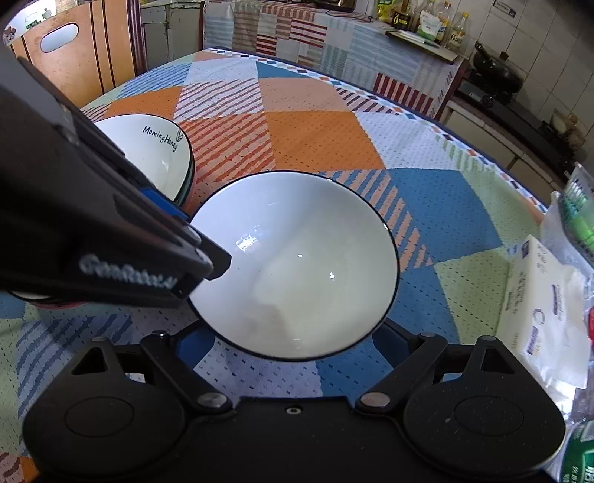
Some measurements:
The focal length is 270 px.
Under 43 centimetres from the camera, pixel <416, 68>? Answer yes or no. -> No.
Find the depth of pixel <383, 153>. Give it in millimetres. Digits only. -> 298
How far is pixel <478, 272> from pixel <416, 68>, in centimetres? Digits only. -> 98.0
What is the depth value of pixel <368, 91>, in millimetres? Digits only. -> 392
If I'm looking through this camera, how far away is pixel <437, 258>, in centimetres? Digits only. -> 22.6
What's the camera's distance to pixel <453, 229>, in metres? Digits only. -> 0.248
